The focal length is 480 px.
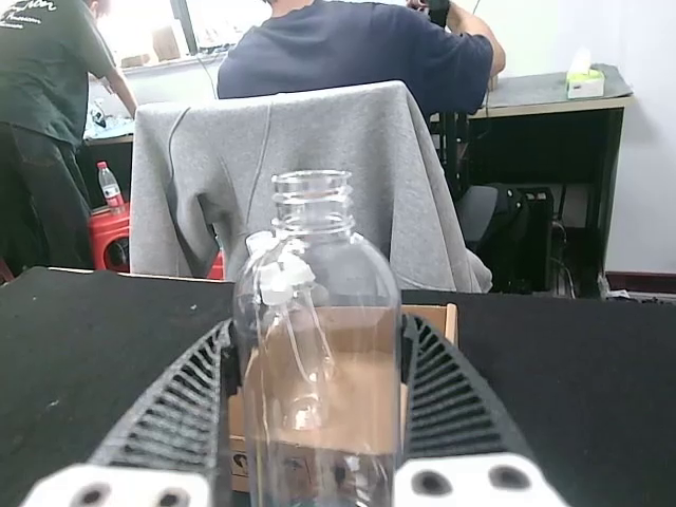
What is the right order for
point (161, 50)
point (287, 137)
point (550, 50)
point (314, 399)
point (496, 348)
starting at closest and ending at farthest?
point (314, 399) < point (496, 348) < point (287, 137) < point (550, 50) < point (161, 50)

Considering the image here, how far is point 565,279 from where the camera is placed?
1.303 metres

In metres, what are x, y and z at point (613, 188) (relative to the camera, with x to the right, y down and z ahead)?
(0.719, -0.150, 1.227)

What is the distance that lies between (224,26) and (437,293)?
1.460 metres

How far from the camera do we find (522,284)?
127.8 cm

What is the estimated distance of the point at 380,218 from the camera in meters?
0.646

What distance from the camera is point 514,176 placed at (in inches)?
52.49

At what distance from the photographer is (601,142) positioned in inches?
48.41

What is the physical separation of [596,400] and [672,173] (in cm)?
111.0

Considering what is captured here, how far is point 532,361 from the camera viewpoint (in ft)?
1.191

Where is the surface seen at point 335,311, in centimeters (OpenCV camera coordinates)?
(0.1, 1.6, 11.9)

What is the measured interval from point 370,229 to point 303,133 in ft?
0.511

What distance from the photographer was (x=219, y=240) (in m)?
0.763

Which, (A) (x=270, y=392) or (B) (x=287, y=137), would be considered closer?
(A) (x=270, y=392)

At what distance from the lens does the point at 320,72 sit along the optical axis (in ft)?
2.242

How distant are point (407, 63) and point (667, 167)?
2.807 feet

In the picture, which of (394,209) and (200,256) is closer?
(394,209)

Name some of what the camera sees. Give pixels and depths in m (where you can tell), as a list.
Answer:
- cardboard box (453, 322): 0.338 m
- upright clear bottle (318, 318)
